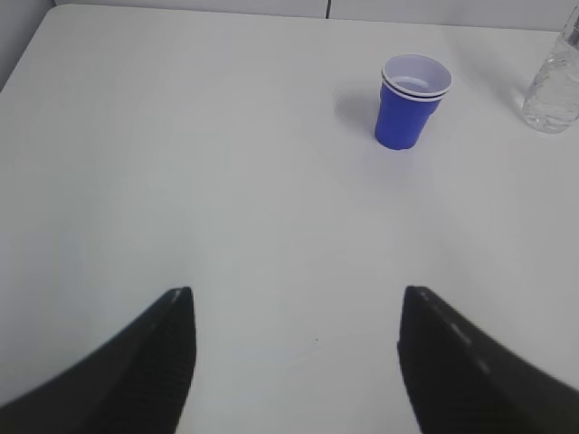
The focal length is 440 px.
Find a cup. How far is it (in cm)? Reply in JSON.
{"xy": [417, 81], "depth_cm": 51.3}
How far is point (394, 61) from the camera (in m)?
0.501
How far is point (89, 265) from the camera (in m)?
0.389
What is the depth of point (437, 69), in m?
0.500
